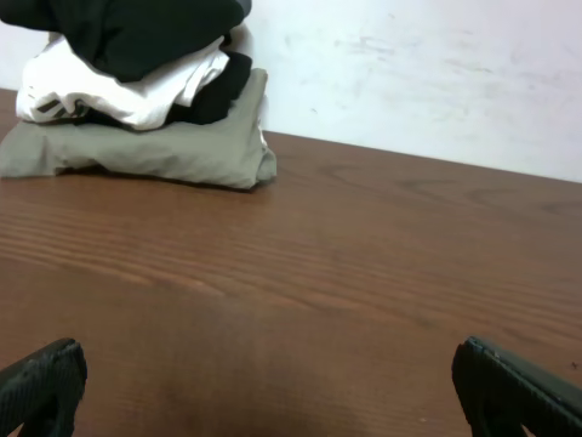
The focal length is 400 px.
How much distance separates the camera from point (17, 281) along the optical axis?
30.2 centimetres

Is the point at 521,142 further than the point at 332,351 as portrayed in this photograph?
Yes

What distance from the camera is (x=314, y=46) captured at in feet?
1.796

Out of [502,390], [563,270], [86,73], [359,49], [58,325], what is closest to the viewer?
[502,390]

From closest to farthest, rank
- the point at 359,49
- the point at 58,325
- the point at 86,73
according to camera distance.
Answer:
the point at 58,325, the point at 86,73, the point at 359,49

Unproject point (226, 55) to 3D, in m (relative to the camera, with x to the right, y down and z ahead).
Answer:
(-0.075, -0.187, 0.448)

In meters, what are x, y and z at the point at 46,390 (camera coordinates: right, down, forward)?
(-0.050, 0.035, 0.077)

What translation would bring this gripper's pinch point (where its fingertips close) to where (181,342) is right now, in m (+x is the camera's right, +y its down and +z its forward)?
(-0.075, 0.057, 0.188)

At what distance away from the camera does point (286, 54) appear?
1.821 ft

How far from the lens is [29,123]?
41.1cm

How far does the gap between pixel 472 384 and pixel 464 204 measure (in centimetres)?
47.3

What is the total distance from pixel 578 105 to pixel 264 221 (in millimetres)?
490

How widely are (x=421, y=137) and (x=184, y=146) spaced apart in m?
0.370

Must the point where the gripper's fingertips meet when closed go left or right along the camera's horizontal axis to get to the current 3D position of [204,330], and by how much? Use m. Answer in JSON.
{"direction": "left", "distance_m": 0.060}

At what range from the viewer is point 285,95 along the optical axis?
1.923 ft

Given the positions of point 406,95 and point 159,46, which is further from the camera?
point 406,95

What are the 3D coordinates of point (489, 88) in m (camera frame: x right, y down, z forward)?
(0.279, -0.184, 0.567)

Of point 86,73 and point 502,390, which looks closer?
point 502,390

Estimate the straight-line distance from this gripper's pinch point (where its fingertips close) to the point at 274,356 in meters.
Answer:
0.204

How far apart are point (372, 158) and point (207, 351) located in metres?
0.407

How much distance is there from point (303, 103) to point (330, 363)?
410mm

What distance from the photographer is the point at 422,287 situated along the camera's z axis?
37.7 centimetres

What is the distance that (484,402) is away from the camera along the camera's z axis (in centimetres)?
8.6

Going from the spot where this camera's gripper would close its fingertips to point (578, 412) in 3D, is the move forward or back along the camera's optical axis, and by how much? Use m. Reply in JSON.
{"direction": "back", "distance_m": 0.033}

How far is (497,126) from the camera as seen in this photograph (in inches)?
23.49

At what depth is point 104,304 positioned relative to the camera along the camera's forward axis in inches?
11.78

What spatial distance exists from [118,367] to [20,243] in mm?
165
